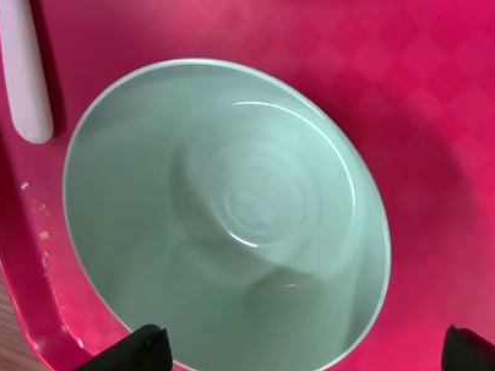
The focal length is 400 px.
- the pale blue bowl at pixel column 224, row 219 along-axis offset from the jaw tips: 9.3 centimeters
- TCP lateral offset to the pale blue bowl: 3.8 centimeters to the left
